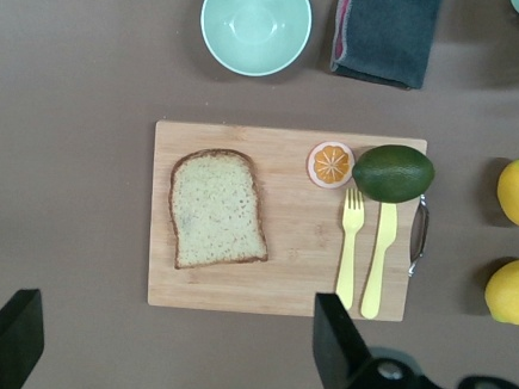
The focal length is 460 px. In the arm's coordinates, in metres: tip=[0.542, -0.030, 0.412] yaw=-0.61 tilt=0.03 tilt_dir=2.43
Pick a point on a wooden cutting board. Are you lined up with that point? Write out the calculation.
Wooden cutting board: pixel (301, 211)
Spot straight below the gripper: (209, 147)
Offset right in the image: about 0.112 m
Offset up in the image: about -0.082 m
Image right, in the arm's axes = (cos(yaw), sin(yaw)) = (cos(-0.61), sin(-0.61)) = (0.820, -0.573)
Image up, in the arm's axes = (-sin(yaw), cos(yaw)) = (0.573, 0.820)
Move = offset right * image right + offset up * image up = 0.112 * (0.820, -0.573) + (-0.082) * (0.573, 0.820) = (0.045, -0.131) m
New position = tip + move = (0.542, -0.030) + (0.045, -0.131) = (0.587, -0.161) m
Length of the move = sqrt(0.045^2 + (-0.131)^2) = 0.139 m
Lined up (within 0.02 m)? 0.139 >= 0.02, so no
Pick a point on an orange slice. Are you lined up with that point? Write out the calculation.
Orange slice: pixel (331, 160)
Spot straight below the gripper: (209, 147)
Offset right in the image: about 0.146 m
Offset up in the image: about -0.016 m
Image right, in the arm's axes = (cos(yaw), sin(yaw)) = (cos(-0.61), sin(-0.61)) = (0.820, -0.573)
Image up, in the arm's axes = (-sin(yaw), cos(yaw)) = (0.573, 0.820)
Move = offset right * image right + offset up * image up = 0.146 * (0.820, -0.573) + (-0.016) * (0.573, 0.820) = (0.111, -0.097) m
New position = tip + move = (0.542, -0.030) + (0.111, -0.097) = (0.653, -0.127) m
Length of the move = sqrt(0.111^2 + (-0.097)^2) = 0.147 m
Lined up (within 0.02 m)? 0.147 >= 0.02, so no
